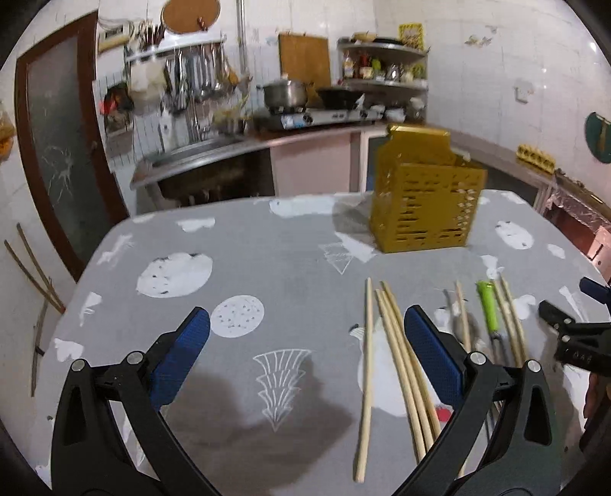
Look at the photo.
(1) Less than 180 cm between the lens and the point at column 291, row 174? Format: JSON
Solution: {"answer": true}
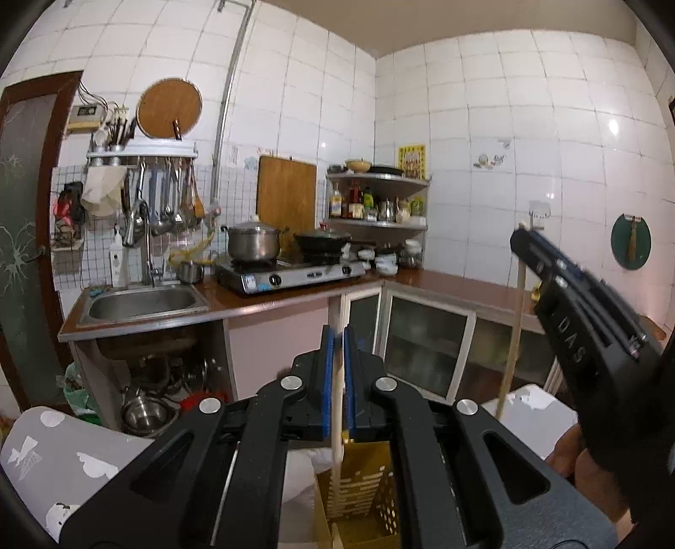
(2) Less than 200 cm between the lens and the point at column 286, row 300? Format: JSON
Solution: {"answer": true}
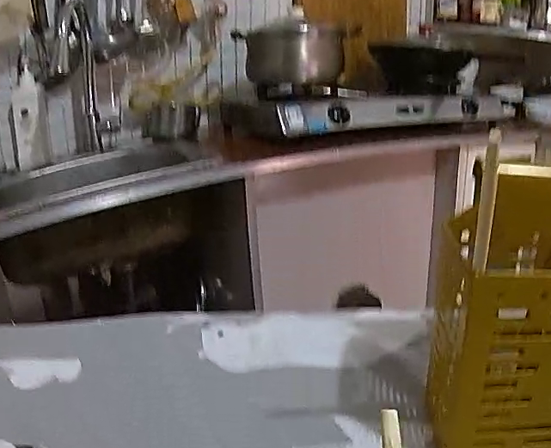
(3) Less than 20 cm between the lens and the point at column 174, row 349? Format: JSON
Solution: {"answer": false}
